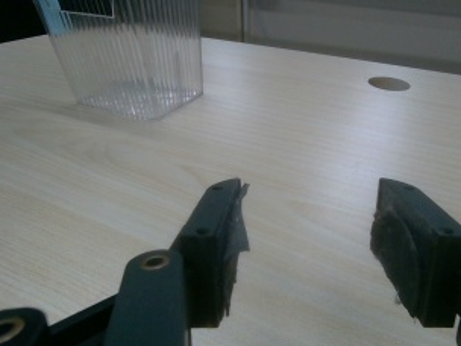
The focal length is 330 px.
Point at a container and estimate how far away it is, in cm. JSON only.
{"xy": [126, 41], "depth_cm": 24.8}
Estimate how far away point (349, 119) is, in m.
0.309
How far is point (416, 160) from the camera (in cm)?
25.3
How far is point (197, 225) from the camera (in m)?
0.077
